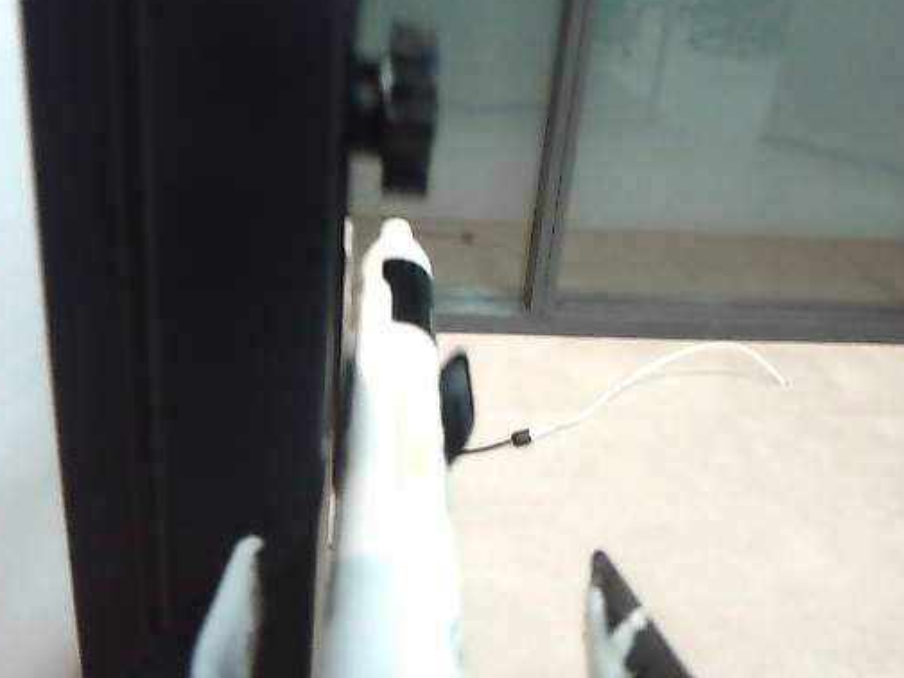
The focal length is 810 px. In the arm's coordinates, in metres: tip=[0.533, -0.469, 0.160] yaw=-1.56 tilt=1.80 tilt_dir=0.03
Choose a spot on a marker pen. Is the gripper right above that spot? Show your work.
Marker pen: pixel (397, 499)
Spot straight below the gripper: (427, 562)
Gap right in the image ≈ -0.004 m
Gap up in the image ≈ 0.006 m
Image right, in the arm's axes = (cos(yaw), sin(yaw)) = (cos(-1.56), sin(-1.56)) = (0.011, -1.000)
Image up, in the arm's axes = (-sin(yaw), cos(yaw)) = (1.000, 0.011)
Move = gap right * image right + gap up * image up = -0.004 * (0.011, -1.000) + 0.006 * (1.000, 0.011) = (0.006, 0.004) m
Target = tip + move = (0.533, -0.469) + (0.006, 0.004) = (0.539, -0.465) m
Length of the move = sqrt(0.006^2 + 0.004^2) = 0.007 m
Lined up (within 0.02 m)? 0.007 < 0.02, so yes
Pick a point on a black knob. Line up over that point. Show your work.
Black knob: pixel (397, 126)
Spot straight below the gripper: (427, 562)
Gap right in the image ≈ -0.009 m
Gap up in the image ≈ 0.012 m
Image right, in the arm's axes = (cos(yaw), sin(yaw)) = (cos(-1.56), sin(-1.56)) = (0.011, -1.000)
Image up, in the arm's axes = (-sin(yaw), cos(yaw)) = (1.000, 0.011)
Move = gap right * image right + gap up * image up = -0.009 * (0.011, -1.000) + 0.012 * (1.000, 0.011) = (0.012, 0.009) m
Target = tip + move = (0.533, -0.469) + (0.012, 0.009) = (0.545, -0.460) m
Length of the move = sqrt(0.012^2 + 0.009^2) = 0.015 m
Already lined up (within 0.02 m)? 0.015 < 0.02, so yes
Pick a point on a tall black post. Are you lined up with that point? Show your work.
Tall black post: pixel (191, 228)
Spot straight below the gripper: (427, 562)
Gap right in the image ≈ -0.028 m
Gap up in the image ≈ 0.002 m
Image right, in the arm's axes = (cos(yaw), sin(yaw)) = (cos(-1.56), sin(-1.56)) = (0.011, -1.000)
Image up, in the arm's axes = (-sin(yaw), cos(yaw)) = (1.000, 0.011)
Move = gap right * image right + gap up * image up = -0.028 * (0.011, -1.000) + 0.002 * (1.000, 0.011) = (0.002, 0.028) m
Target = tip + move = (0.533, -0.469) + (0.002, 0.028) = (0.535, -0.441) m
Length of the move = sqrt(0.002^2 + 0.028^2) = 0.028 m
Lined up (within 0.02 m)? 0.028 >= 0.02, so no
